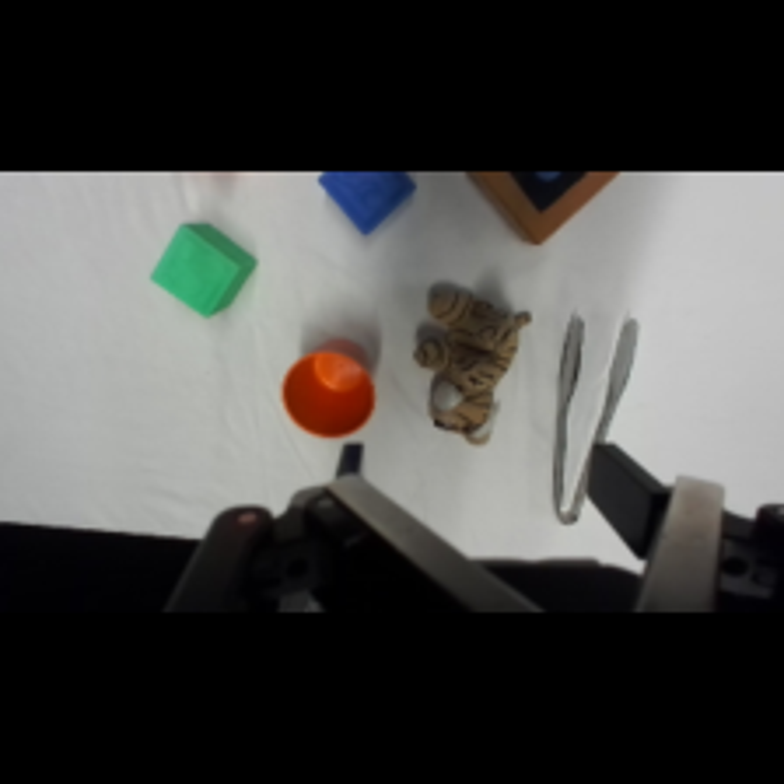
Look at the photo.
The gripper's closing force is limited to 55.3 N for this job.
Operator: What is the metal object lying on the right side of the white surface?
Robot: A pair of tongs
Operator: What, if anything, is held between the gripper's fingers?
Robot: The gripper isn't holding anything.
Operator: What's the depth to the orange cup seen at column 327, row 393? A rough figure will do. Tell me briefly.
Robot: Close to 437 mm.
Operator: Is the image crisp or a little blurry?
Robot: A little blurry
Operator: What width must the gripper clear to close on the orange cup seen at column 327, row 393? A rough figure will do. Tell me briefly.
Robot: Somewhere near 89 mm.
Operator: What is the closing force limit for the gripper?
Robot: 55.3 N
